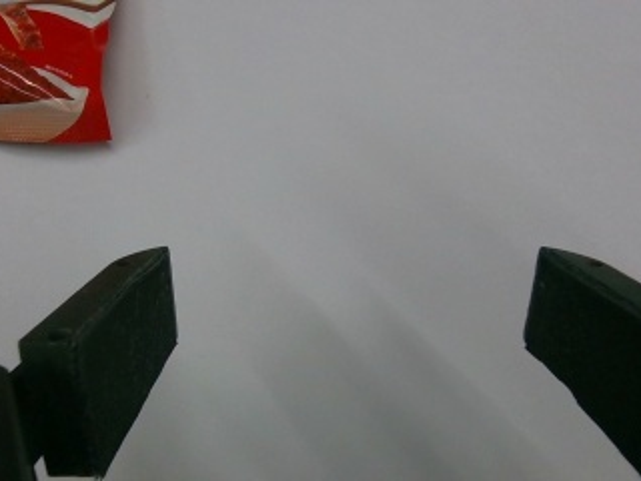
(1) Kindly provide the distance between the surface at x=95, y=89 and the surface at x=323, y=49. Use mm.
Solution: approx. 102 millimetres
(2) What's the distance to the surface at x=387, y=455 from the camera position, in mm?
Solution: approx. 119 millimetres
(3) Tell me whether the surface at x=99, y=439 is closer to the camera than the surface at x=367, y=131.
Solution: yes
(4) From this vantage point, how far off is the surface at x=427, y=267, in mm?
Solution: approx. 150 millimetres
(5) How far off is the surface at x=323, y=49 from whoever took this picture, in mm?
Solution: approx. 203 millimetres
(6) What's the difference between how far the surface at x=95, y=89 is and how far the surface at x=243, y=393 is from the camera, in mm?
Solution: approx. 33 millimetres
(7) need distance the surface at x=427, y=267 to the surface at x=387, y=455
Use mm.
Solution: approx. 61 millimetres
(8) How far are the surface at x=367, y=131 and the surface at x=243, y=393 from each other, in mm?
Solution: approx. 112 millimetres
